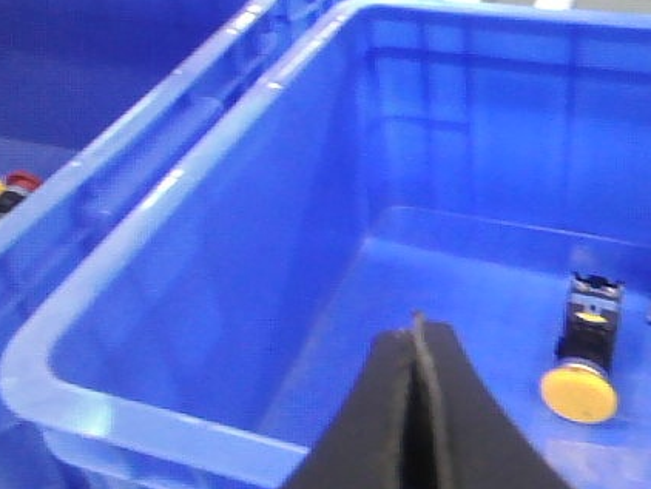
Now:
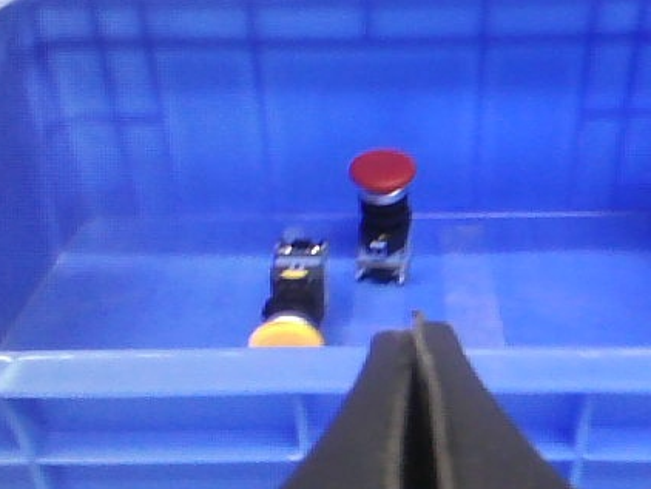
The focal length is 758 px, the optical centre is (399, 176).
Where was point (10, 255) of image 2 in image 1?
[330, 245]
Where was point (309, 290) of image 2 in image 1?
[603, 336]
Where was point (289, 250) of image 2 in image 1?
[585, 286]
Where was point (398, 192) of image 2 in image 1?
out of view
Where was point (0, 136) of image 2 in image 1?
[334, 140]
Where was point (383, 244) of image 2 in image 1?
out of view
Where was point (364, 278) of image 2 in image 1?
out of view
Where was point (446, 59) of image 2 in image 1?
out of view
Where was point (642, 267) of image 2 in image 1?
out of view
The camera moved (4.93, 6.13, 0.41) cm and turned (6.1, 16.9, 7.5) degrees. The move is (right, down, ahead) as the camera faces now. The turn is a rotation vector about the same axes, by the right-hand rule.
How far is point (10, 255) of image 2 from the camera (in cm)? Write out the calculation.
Same point in image 1: (330, 245)
Lens distortion: small
Without the rotation = (330, 245) rotated by (-6.1, -16.9, -7.5) degrees = (105, 361)
Parallax in y = 361 - 255 = 106 px
Pixels from centre = 361 - 176 = 185 px
Depth = (focal length * move down - pixels from centre * move ahead) / parallax = (758 * 6.13 - 185 * 0.41) / 106 = (4646.54 - 75.85) / 106 = 4570.69 / 106 = 43.1 cm
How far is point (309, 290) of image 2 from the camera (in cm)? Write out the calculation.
Same point in image 1: (603, 336)
Lens distortion: small
Without the rotation = (603, 336) rotated by (-6.1, -16.9, -7.5) degrees = (401, 401)
Parallax in y = 401 - 290 = 111 px
Pixels from centre = 401 - 176 = 225 px
Depth = (focal length * move down - pixels from centre * move ahead) / parallax = (758 * 6.13 - 225 * 0.41) / 111 = (4646.54 - 92.25) / 111 = 4554.29 / 111 = 41.0 cm
